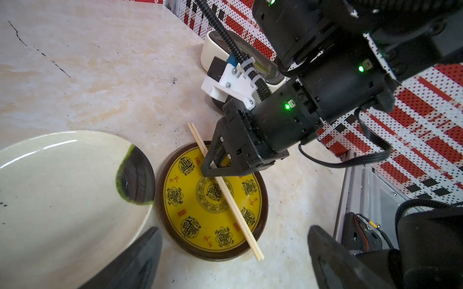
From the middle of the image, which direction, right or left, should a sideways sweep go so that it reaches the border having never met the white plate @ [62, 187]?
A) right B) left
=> A
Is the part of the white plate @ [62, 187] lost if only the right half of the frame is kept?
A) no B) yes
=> B
